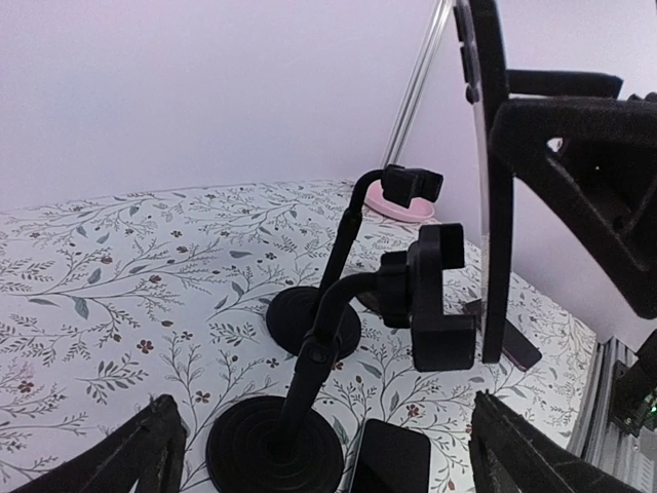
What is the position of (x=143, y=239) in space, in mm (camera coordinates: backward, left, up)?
(-440, 251, 3)

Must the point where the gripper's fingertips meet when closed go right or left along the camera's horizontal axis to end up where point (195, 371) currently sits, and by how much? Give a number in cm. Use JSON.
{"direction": "left", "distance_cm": 12.2}

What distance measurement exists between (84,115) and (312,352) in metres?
0.48

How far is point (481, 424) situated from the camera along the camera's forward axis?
0.08 metres

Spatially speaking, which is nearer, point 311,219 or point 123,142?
point 123,142

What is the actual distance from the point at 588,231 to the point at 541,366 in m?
0.48

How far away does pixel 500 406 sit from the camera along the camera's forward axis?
8.0cm

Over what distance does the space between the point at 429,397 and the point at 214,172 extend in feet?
1.72

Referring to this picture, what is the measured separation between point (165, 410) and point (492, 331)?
117mm

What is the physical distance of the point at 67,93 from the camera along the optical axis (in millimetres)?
376

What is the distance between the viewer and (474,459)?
3.35 inches

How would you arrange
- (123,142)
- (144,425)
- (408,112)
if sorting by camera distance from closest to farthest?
(144,425) → (123,142) → (408,112)

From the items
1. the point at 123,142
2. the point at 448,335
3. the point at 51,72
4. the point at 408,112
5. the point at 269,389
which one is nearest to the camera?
the point at 448,335

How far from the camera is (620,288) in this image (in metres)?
0.08

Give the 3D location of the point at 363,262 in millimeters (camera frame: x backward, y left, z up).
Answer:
(-561, -62, -33)

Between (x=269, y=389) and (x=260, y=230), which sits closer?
(x=269, y=389)

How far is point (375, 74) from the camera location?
755 millimetres

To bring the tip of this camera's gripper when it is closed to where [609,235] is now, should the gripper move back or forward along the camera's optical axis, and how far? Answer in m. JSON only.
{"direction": "back", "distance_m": 0.017}

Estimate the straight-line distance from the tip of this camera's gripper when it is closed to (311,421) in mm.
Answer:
215

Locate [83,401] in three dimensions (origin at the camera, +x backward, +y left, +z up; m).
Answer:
(-0.227, 0.205, -0.135)

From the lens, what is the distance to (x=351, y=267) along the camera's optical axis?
1.752 feet

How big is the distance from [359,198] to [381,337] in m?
0.19

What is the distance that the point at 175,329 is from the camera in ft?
1.09

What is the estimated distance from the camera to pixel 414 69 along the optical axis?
2.715ft

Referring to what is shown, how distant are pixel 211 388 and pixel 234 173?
46.6 cm

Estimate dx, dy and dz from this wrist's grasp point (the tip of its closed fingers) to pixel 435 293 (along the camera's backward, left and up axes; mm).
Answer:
(-44, -45, 31)

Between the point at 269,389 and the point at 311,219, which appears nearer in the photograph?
the point at 269,389
